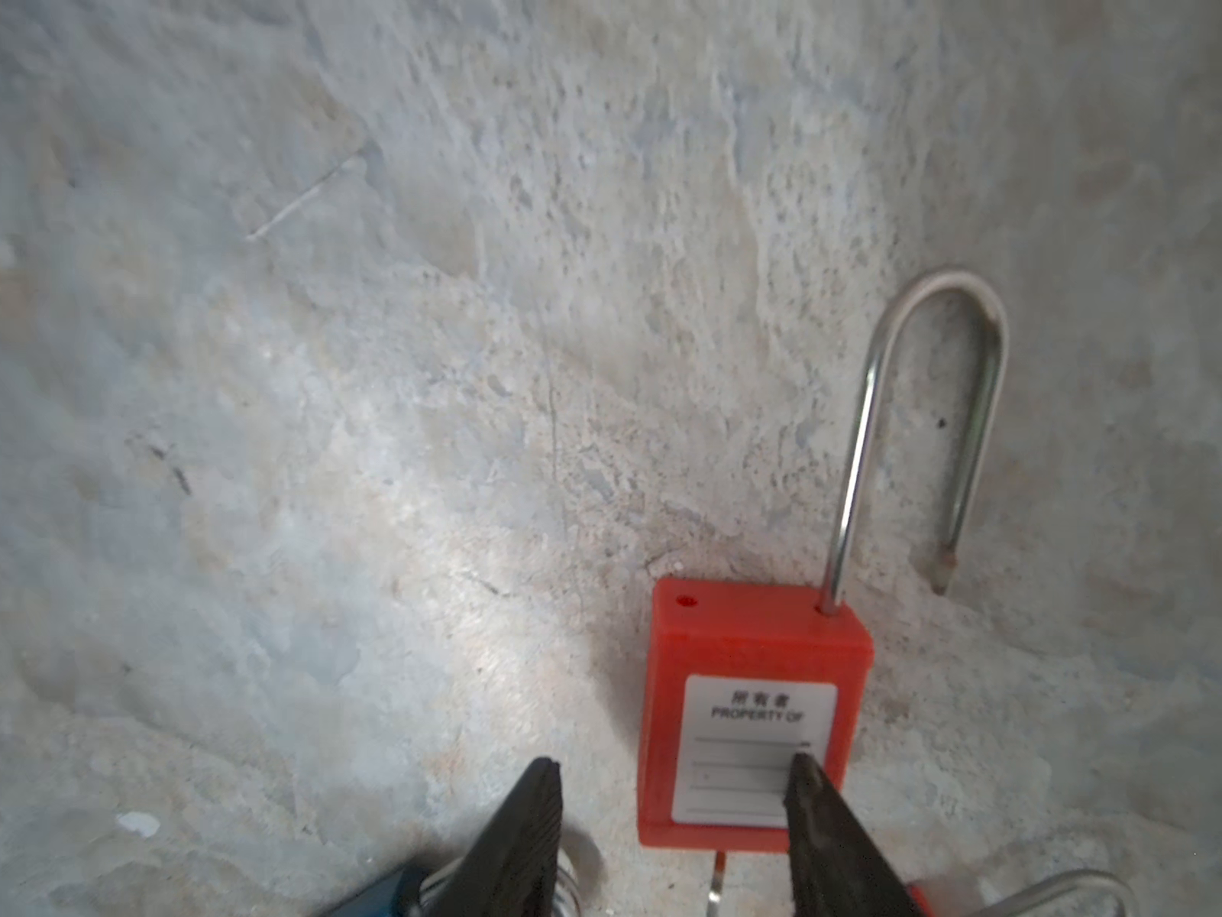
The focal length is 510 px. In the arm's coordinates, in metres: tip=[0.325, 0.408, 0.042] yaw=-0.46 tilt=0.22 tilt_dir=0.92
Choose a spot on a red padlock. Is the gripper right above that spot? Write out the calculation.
Red padlock: at (749, 715)
Where the gripper would land: (652, 782)
Gap right in the picture ~ 0.017 m
Gap up in the picture ~ 0.013 m
Picture right, in the arm's axes = (cos(yaw), sin(yaw)) = (cos(-0.46), sin(-0.46)) = (0.896, -0.444)
Picture up, in the arm's axes = (-sin(yaw), cos(yaw)) = (0.444, 0.896)
Move = gap right * picture right + gap up * picture up = 0.017 * (0.896, -0.444) + 0.013 * (0.444, 0.896) = (0.021, 0.004) m
New position = tip + move = (0.325, 0.408) + (0.021, 0.004) = (0.346, 0.412) m
Length of the move = sqrt(0.021**2 + 0.004**2) = 0.021 m
Lined up (within 0.02 m)? 0.021 >= 0.02, so no
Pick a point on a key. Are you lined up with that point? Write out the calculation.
Key: at (717, 877)
Where the gripper would land: (652, 782)
Gap right in the picture ~ 0.017 m
Gap up in the picture ~ -0.047 m
Picture right, in the arm's axes = (cos(yaw), sin(yaw)) = (cos(-0.46), sin(-0.46)) = (0.896, -0.444)
Picture up, in the arm's axes = (-sin(yaw), cos(yaw)) = (0.444, 0.896)
Move = gap right * picture right + gap up * picture up = 0.017 * (0.896, -0.444) + (-0.047) * (0.444, 0.896) = (-0.006, -0.050) m
New position = tip + move = (0.325, 0.408) + (-0.006, -0.050) = (0.319, 0.358) m
Length of the move = sqrt((-0.006)**2 + (-0.050)**2) = 0.050 m
Lined up (within 0.02 m)? 0.050 >= 0.02, so no
